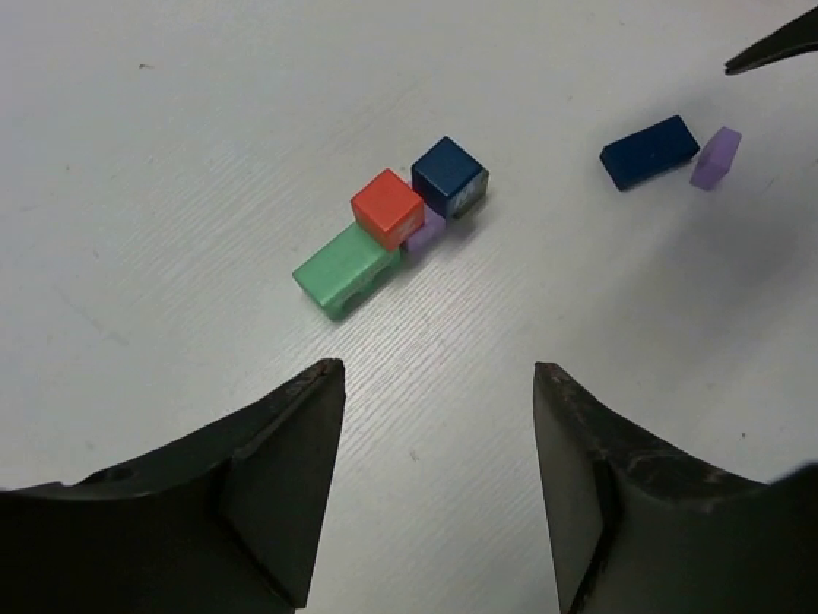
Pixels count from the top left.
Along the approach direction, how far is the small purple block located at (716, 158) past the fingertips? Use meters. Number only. 0.225
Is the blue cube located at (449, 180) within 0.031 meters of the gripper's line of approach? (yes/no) No
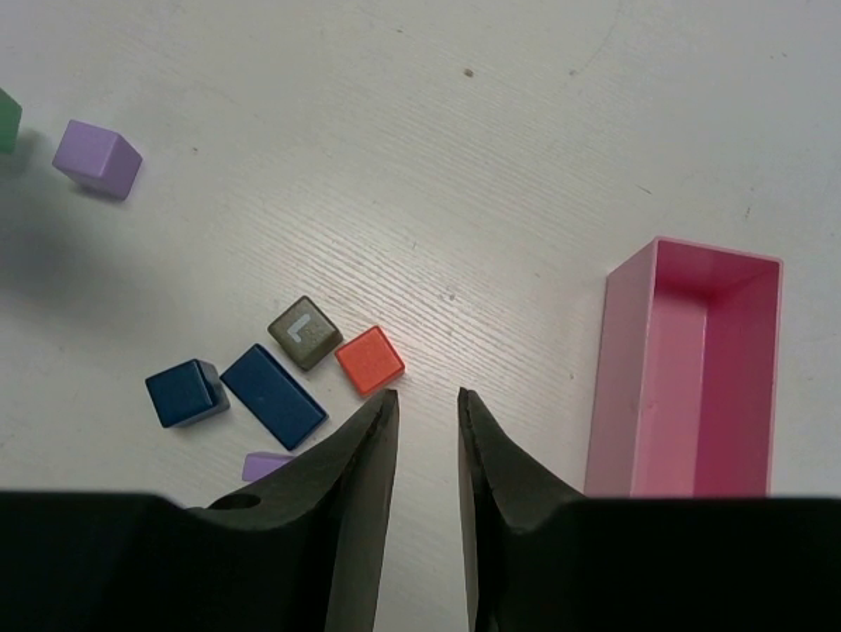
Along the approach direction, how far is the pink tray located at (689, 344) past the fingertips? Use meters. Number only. 0.144
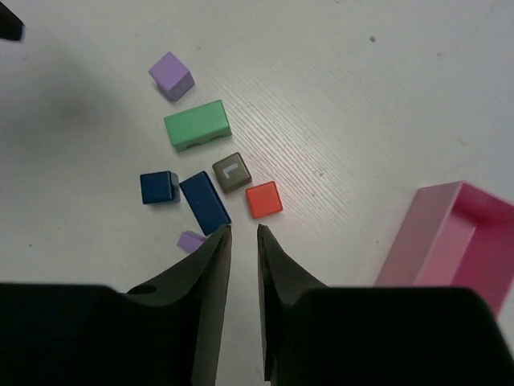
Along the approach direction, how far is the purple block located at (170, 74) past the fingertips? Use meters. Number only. 0.205
